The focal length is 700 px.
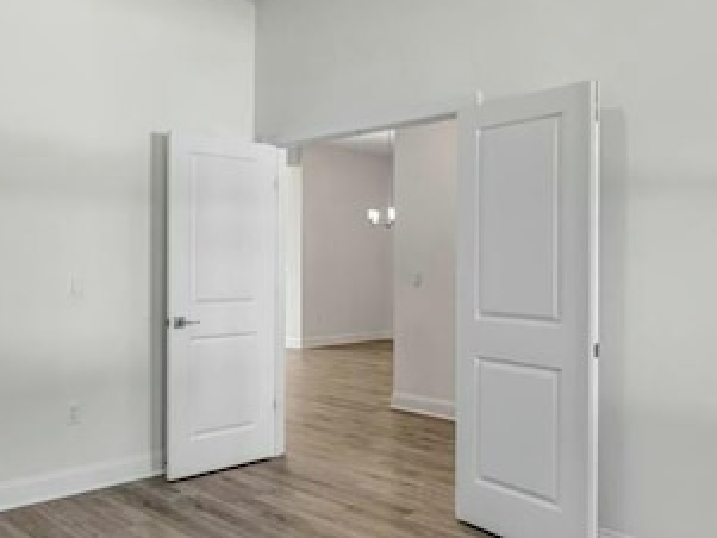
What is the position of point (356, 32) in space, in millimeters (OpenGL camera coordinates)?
(-15, 1437, -4280)

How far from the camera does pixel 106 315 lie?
162 inches

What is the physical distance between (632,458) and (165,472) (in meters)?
2.75

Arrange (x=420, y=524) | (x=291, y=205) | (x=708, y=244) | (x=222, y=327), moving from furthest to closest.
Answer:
(x=291, y=205) > (x=222, y=327) > (x=420, y=524) > (x=708, y=244)

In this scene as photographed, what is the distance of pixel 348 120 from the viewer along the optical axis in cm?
430

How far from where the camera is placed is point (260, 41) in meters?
4.89

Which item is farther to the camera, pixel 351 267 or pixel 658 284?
pixel 351 267

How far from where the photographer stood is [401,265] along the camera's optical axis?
6.65 meters

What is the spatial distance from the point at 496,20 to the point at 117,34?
2.22 metres

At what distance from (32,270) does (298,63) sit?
2102 mm

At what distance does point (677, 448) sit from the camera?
291cm

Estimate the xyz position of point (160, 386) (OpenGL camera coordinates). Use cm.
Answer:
(-125, -75, -438)

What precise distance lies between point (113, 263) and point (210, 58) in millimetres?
1530

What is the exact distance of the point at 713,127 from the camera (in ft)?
9.27

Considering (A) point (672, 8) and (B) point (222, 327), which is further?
(B) point (222, 327)

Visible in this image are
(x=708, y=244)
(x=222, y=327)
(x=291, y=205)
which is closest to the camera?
(x=708, y=244)

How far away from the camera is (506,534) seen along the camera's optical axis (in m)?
3.30

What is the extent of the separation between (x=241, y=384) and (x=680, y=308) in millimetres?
2701

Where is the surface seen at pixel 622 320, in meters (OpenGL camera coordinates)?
(1.16, -0.23, -3.08)

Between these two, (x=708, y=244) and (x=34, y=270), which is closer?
(x=708, y=244)

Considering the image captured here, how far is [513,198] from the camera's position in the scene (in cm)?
333

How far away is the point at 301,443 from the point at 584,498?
8.41 ft

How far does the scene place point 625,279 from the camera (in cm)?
307
